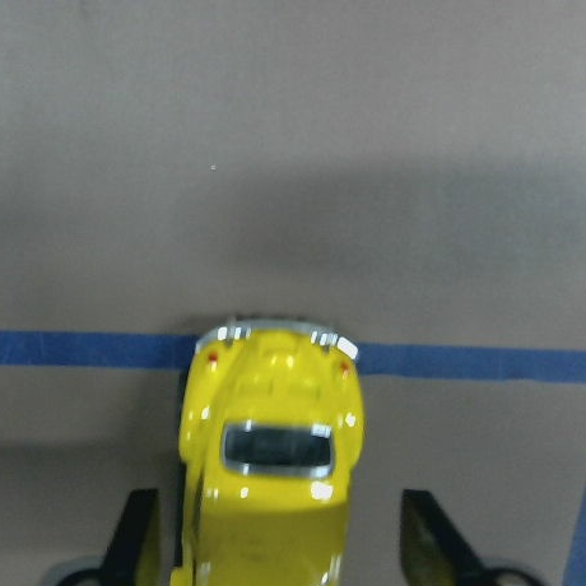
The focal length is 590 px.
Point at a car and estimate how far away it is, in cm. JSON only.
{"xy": [271, 414], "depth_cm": 13.9}
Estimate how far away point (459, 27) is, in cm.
14.2
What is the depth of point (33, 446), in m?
0.170
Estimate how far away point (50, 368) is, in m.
0.163
